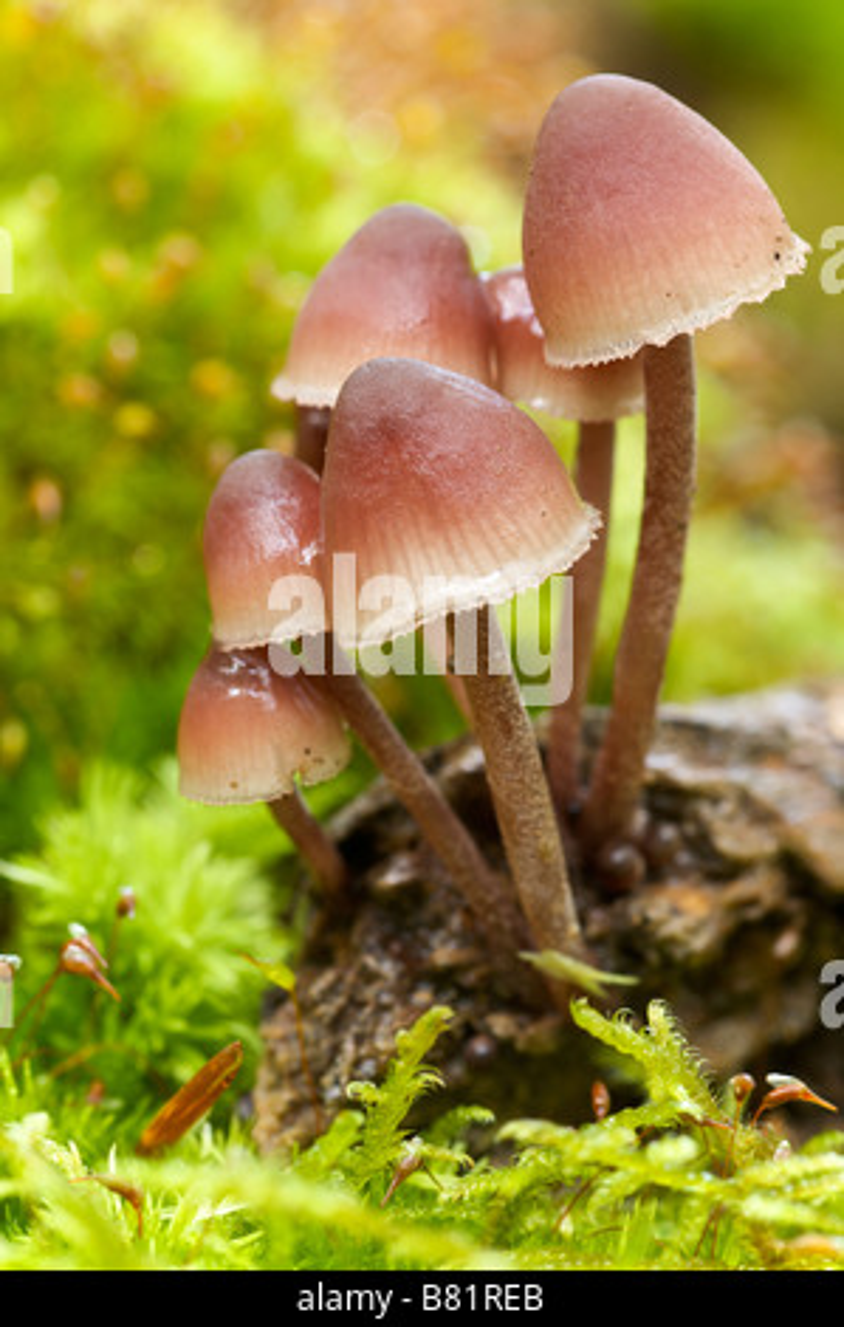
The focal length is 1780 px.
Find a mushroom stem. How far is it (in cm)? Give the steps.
Position in the image: (650, 594)
Opposite edges: (605, 842), (684, 334)
Apparent span = √((684 − 605)² + (842 − 334)²) = 514 px
Physical span ≈ 5.0 cm
Depth = focal length × physical span / apparent span = 1780 × 5.0 / 514 = 17.3 cm
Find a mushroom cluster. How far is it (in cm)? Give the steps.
Position in the image: (484, 498)
Opposite edges: (331, 896), (636, 83)
Apparent span = √((636 − 331)² + (896 − 83)²) = 868 px
Physical span ≈ 7.6 cm
Depth = focal length × physical span / apparent span = 1780 × 7.6 / 868 = 15.6 cm
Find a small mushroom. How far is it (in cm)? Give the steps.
Position in the image: (647, 295)
Opposite edges: (619, 837), (647, 86)
Apparent span = √((647 − 619)² + (837 − 86)²) = 752 px
Physical span ≈ 6.3 cm
Depth = focal length × physical span / apparent span = 1780 × 6.3 / 752 = 14.9 cm
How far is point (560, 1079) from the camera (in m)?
0.180
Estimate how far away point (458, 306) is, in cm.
16.3
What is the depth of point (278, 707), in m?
0.163
